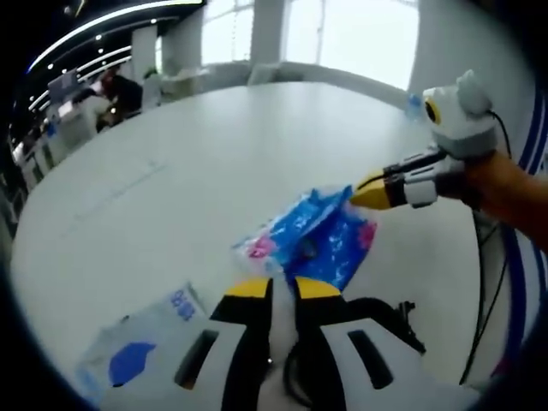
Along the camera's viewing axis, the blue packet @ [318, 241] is 17.3 cm out.
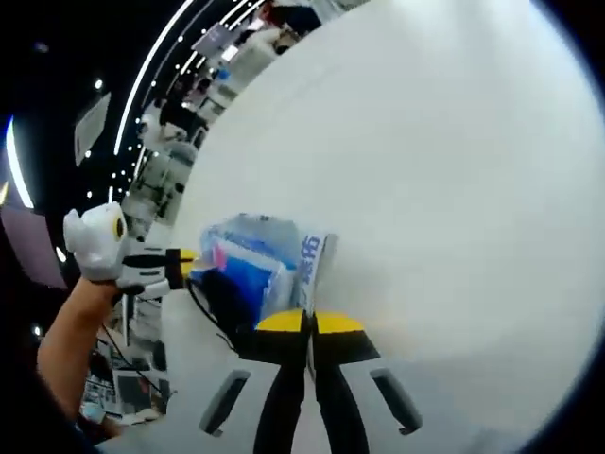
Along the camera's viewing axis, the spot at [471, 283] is 8.9 cm out.
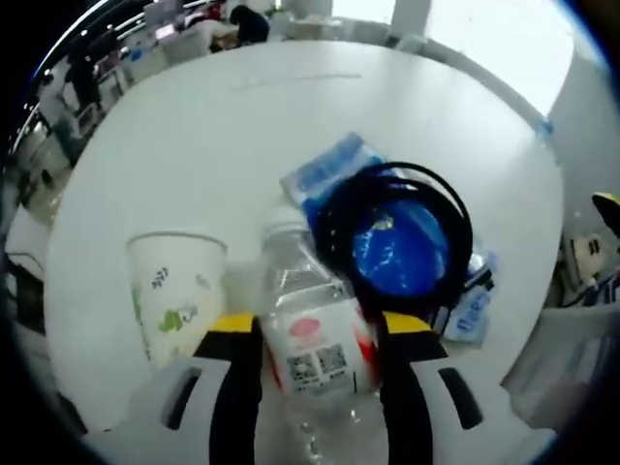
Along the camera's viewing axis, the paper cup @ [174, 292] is 7.7 cm out.
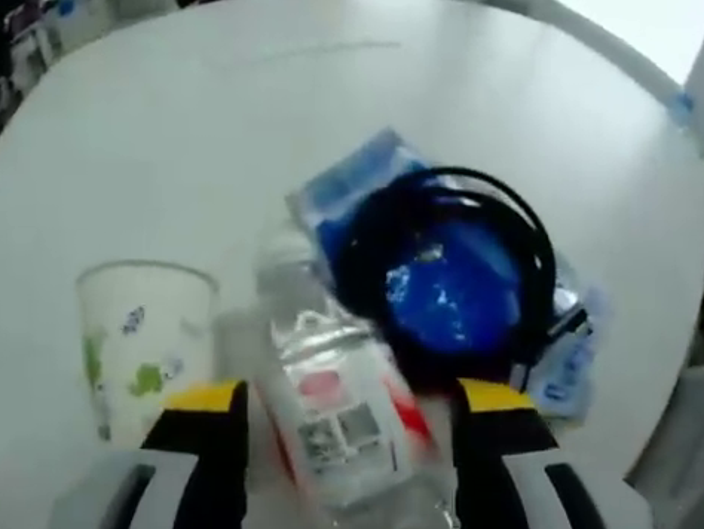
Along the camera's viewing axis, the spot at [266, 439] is 12.9 cm out.
